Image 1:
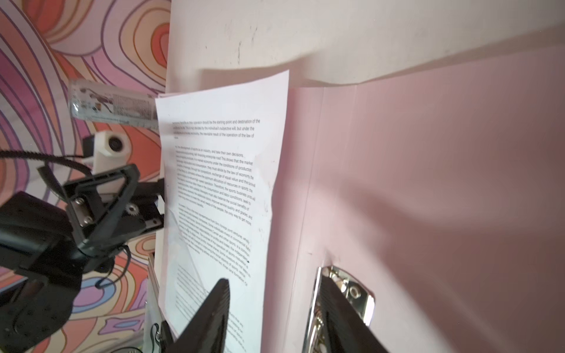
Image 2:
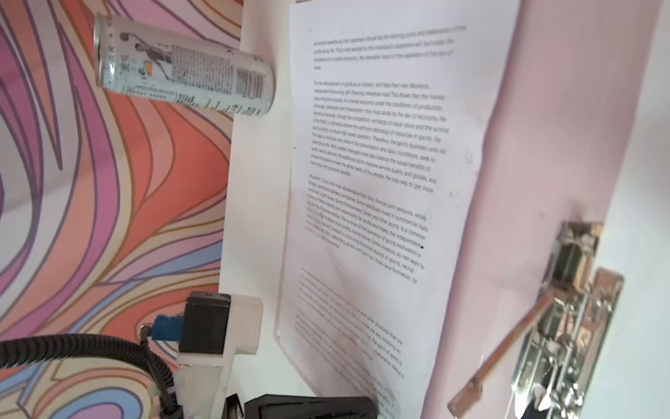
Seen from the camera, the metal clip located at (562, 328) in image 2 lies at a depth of 15.8 centimetres.
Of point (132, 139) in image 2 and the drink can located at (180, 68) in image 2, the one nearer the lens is the drink can located at (180, 68) in image 2.
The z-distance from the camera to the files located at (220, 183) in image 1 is 20.2 centimetres.
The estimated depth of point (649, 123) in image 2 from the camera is 13.4 centimetres.
